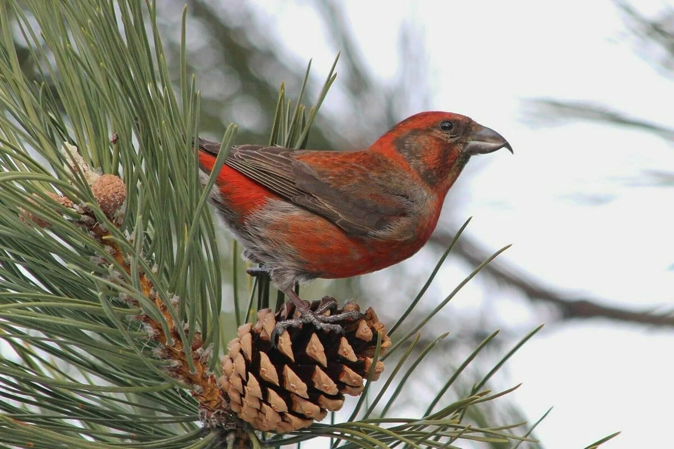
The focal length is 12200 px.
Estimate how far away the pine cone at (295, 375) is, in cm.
467.9
